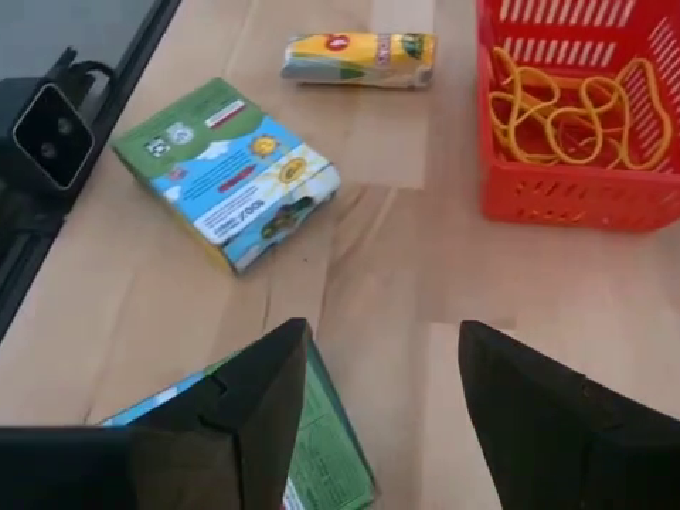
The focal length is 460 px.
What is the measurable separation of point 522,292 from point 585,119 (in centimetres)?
11.6

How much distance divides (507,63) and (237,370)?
0.815 feet

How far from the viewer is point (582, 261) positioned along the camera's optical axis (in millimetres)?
231

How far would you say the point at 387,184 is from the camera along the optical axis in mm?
259

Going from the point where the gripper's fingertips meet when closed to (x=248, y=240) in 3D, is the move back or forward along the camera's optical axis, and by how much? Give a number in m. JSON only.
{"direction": "forward", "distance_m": 0.109}

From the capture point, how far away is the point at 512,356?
0.272 ft

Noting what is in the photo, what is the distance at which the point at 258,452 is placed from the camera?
68mm

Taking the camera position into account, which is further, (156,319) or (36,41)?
(36,41)

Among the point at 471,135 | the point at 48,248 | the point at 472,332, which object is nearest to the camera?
the point at 472,332

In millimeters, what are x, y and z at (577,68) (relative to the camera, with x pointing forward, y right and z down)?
(296, 155, -121)

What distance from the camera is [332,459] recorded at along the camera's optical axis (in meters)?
0.16

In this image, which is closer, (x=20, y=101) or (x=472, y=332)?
(x=472, y=332)

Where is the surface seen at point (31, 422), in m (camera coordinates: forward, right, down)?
(0.200, -0.134, 0.073)

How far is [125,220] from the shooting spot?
254 millimetres

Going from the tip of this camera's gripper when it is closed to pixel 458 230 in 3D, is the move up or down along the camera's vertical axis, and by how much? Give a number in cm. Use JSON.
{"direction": "up", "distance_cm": 3.2}

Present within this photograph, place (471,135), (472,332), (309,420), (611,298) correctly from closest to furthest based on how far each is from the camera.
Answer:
(472,332)
(309,420)
(611,298)
(471,135)

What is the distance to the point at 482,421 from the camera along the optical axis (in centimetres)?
9.1

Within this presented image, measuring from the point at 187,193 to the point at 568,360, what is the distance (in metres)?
0.20

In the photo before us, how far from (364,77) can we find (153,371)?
0.21 m

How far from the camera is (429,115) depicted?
286mm

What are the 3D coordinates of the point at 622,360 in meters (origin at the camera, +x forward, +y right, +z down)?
(0.204, 0.128, 0.048)

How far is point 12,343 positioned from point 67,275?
0.04m

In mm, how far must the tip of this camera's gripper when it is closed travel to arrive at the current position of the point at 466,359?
18

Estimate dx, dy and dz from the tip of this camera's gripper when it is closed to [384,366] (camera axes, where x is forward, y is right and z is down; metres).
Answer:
(0.098, 0.008, 0.031)

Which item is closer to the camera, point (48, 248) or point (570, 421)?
point (570, 421)

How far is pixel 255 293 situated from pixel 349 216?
0.07m

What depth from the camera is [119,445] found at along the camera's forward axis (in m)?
0.03
